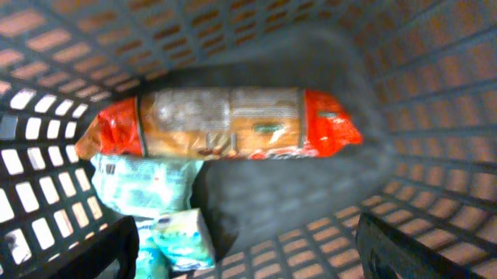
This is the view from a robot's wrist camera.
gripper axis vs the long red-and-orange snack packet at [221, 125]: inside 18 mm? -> no
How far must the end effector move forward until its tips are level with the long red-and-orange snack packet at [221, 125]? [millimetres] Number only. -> 179
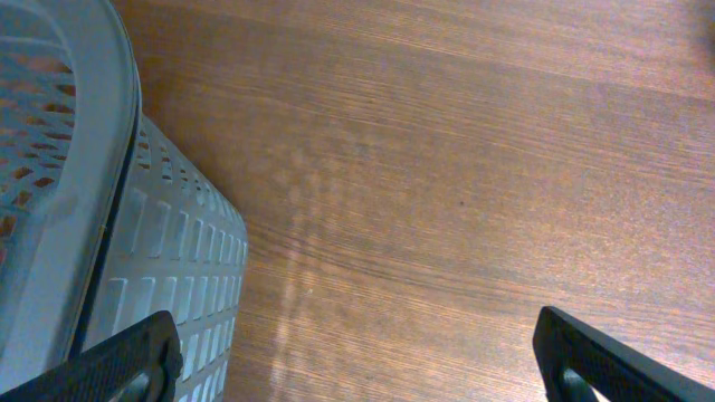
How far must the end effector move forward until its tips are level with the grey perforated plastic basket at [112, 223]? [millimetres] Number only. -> 35
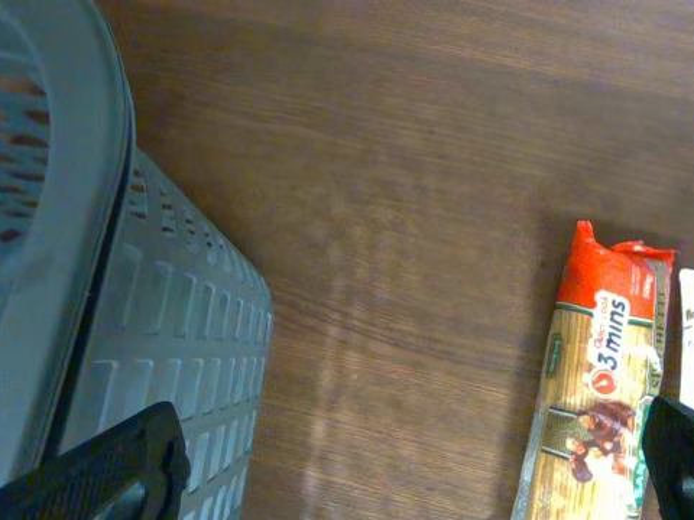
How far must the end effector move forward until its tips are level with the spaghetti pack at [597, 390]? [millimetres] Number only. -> 180
